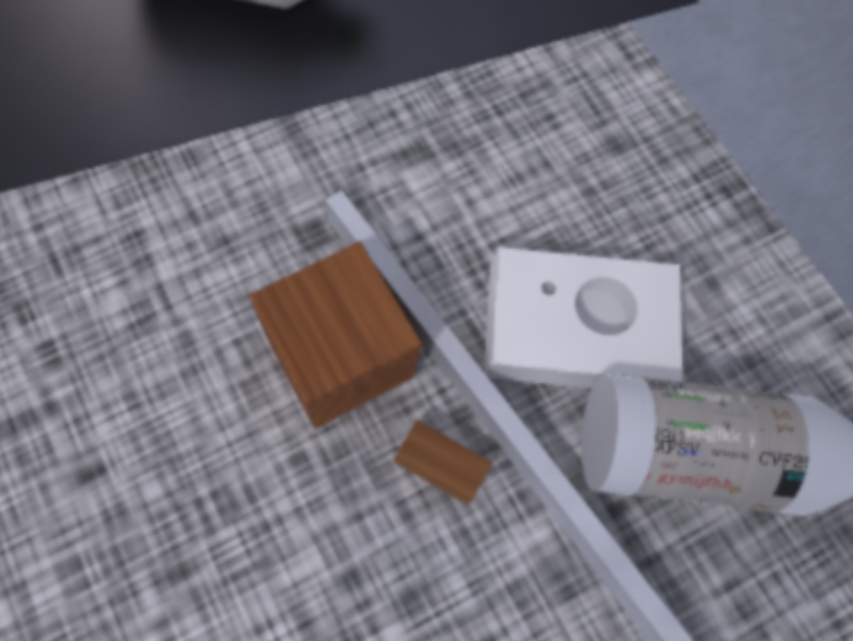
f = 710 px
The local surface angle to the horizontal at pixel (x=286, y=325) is 0°.
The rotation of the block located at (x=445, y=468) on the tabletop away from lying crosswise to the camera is 29°.
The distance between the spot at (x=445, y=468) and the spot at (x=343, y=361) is 7 centimeters.
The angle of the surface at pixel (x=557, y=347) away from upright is 90°.
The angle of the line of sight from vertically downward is 21°.
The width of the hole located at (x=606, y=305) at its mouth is 3 centimeters.
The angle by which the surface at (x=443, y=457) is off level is 0°.
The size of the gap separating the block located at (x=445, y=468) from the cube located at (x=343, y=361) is 2 centimeters.
